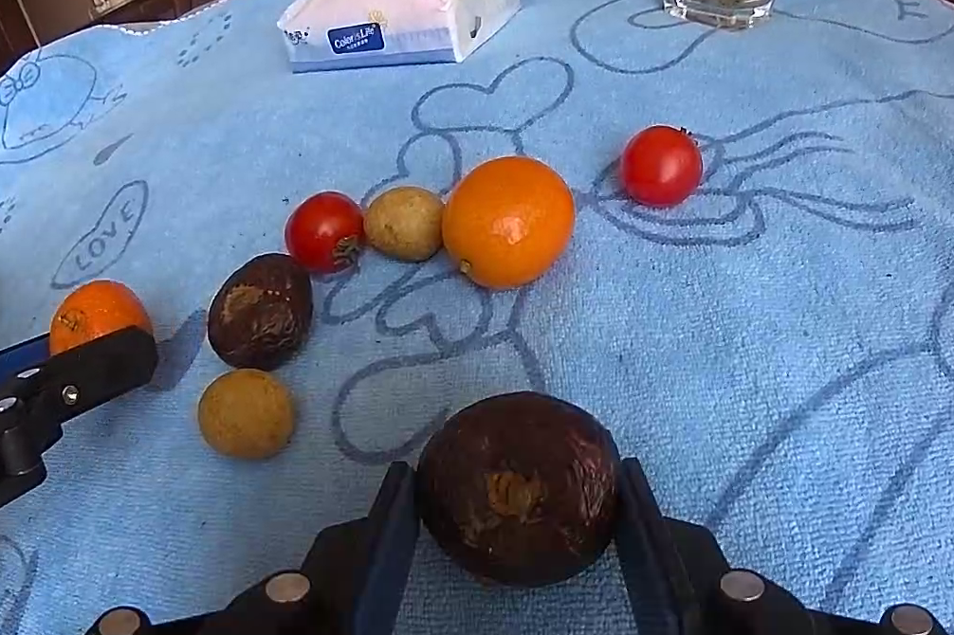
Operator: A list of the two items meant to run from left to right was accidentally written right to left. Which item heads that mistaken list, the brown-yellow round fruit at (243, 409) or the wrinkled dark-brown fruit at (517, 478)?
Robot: The wrinkled dark-brown fruit
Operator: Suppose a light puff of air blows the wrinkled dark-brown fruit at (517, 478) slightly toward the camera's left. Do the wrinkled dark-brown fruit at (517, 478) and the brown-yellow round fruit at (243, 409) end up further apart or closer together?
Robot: Closer together
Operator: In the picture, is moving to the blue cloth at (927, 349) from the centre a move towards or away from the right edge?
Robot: Towards
